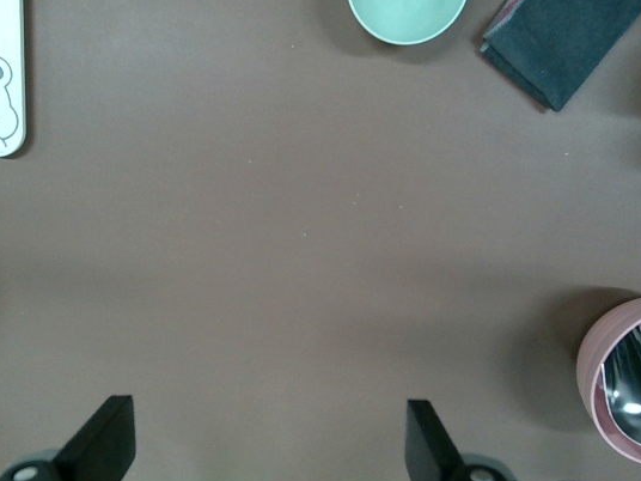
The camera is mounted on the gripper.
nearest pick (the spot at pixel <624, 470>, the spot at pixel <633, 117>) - The spot at pixel <633, 117>.
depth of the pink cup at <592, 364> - 51.3 cm.
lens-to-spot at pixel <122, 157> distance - 53.2 cm.
